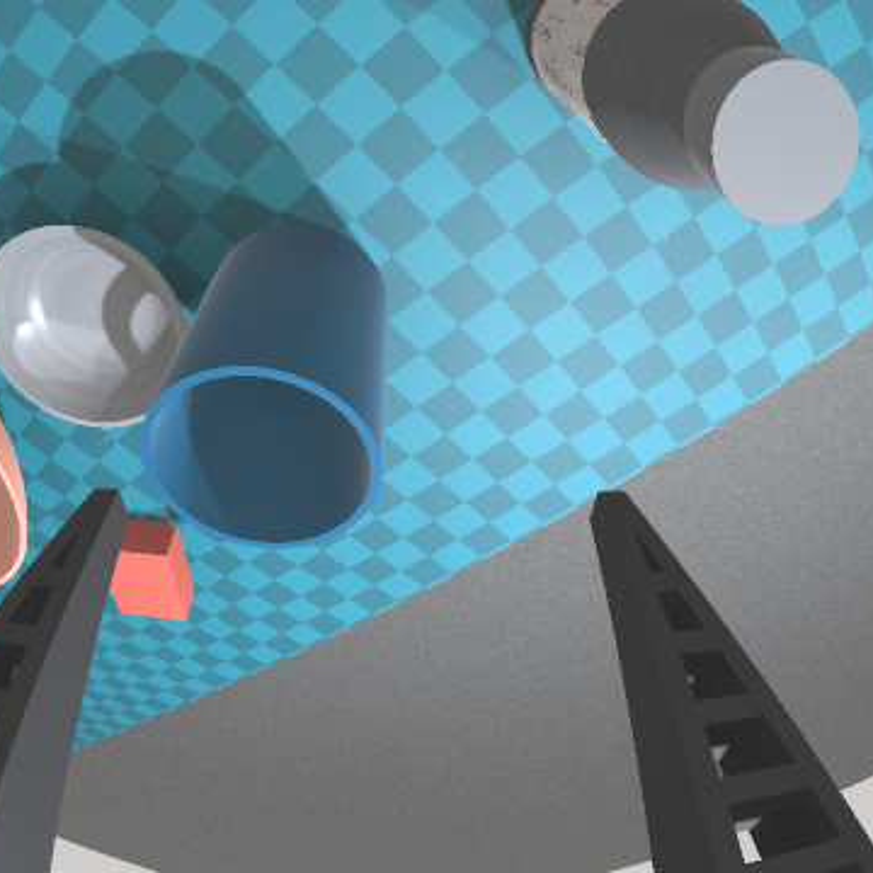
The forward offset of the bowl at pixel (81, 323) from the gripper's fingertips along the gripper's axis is 15.7 cm.
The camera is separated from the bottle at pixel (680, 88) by 10.1 cm.
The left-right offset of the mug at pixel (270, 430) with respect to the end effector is 4.0 cm left.
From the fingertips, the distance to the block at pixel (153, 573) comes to 27.2 cm.
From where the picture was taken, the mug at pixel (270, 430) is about 25.0 cm away.
